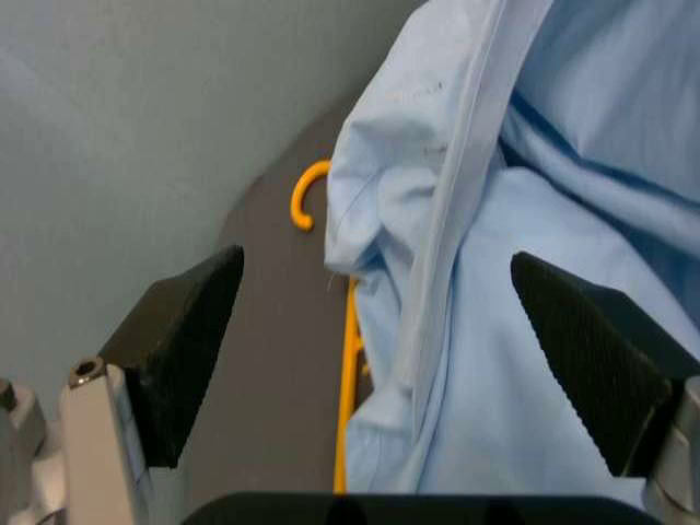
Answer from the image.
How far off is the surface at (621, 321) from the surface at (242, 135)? ~405 mm
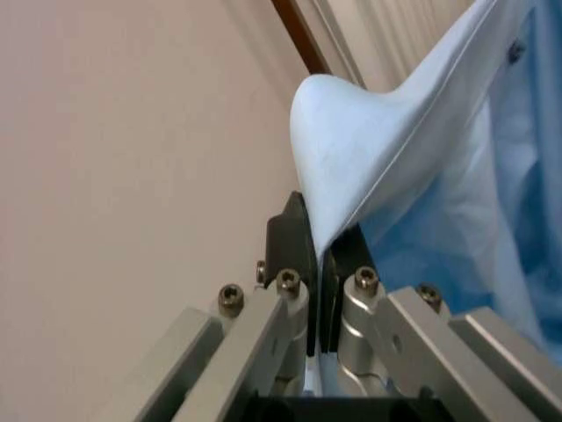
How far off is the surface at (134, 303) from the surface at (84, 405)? ~113 mm
